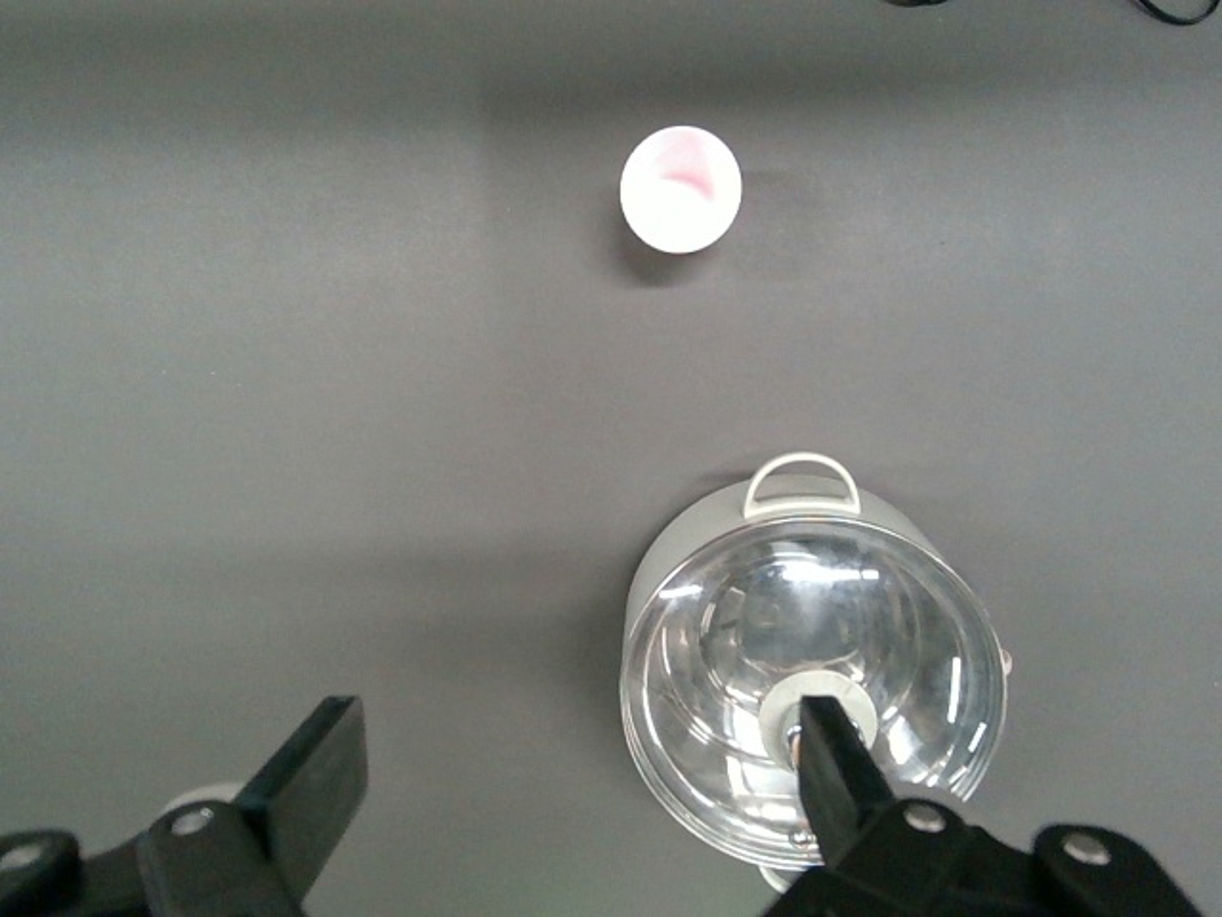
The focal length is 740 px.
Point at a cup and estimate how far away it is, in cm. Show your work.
Pixel: (682, 188)
Edges: (680, 127), (680, 255)
Span in the image = 255 - 127 = 128 px
Physical span: about 8.1 cm
Depth = focal length * physical span / span in the image = 740 * 8.1 / 128 = 46.8 cm
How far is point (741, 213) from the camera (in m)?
0.545
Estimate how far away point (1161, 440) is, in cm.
55.0
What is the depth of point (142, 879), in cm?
9.7
